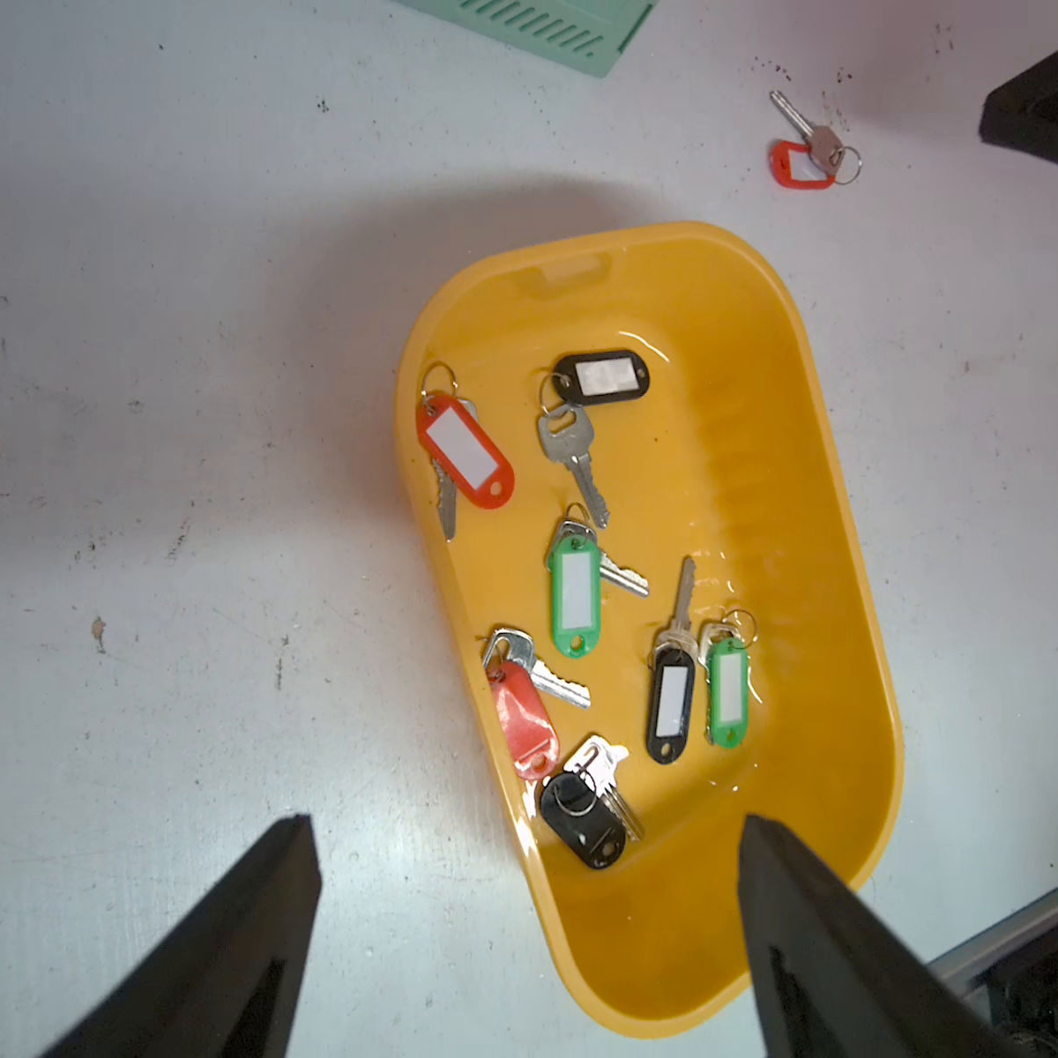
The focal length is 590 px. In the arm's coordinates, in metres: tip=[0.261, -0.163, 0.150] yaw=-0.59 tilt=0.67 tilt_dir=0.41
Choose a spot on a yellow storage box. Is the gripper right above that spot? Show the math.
Yellow storage box: at (807, 458)
Spot straight below the gripper: (376, 692)
Offset right in the image ≈ 0.159 m
Offset up in the image ≈ 0.085 m
Image right, in the arm's axes = (cos(yaw), sin(yaw)) = (cos(-0.59), sin(-0.59)) = (0.831, -0.556)
Image up, in the arm's axes = (-sin(yaw), cos(yaw)) = (0.556, 0.831)
Move = offset right · image right + offset up · image up = 0.159 · (0.831, -0.556) + 0.085 · (0.556, 0.831) = (0.179, -0.018) m
Goal = tip + move = (0.261, -0.163) + (0.179, -0.018) = (0.440, -0.181) m
Length of the move = √(0.179² + (-0.018)²) = 0.180 m
Lined up (within 0.02 m)? 0.180 ≥ 0.02, so no
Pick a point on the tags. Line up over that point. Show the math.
Tags: at (463, 455)
Spot straight below the gripper: (376, 692)
Offset right in the image ≈ 0.031 m
Offset up in the image ≈ 0.085 m
Image right, in the arm's axes = (cos(yaw), sin(yaw)) = (cos(-0.59), sin(-0.59)) = (0.831, -0.556)
Image up, in the arm's axes = (-sin(yaw), cos(yaw)) = (0.556, 0.831)
Move = offset right · image right + offset up · image up = 0.031 · (0.831, -0.556) + 0.085 · (0.556, 0.831) = (0.073, 0.053) m
Goal = tip + move = (0.261, -0.163) + (0.073, 0.053) = (0.334, -0.110) m
Length of the move = √(0.073² + 0.053²) = 0.090 m
Lined up before moving (within 0.02 m)? 0.090 ≥ 0.02, so no
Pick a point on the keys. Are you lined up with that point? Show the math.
Keys: at (577, 463)
Spot straight below the gripper: (376, 692)
Offset right in the image ≈ 0.082 m
Offset up in the image ≈ 0.086 m
Image right, in the arm's axes = (cos(yaw), sin(yaw)) = (cos(-0.59), sin(-0.59)) = (0.831, -0.556)
Image up, in the arm's axes = (-sin(yaw), cos(yaw)) = (0.556, 0.831)
Move = offset right · image right + offset up · image up = 0.082 · (0.831, -0.556) + 0.086 · (0.556, 0.831) = (0.116, 0.026) m
Goal = tip + move = (0.261, -0.163) + (0.116, 0.026) = (0.377, -0.137) m
Length of the move = √(0.116² + 0.026²) = 0.119 m
Lined up (within 0.02 m)? 0.119 ≥ 0.02, so no
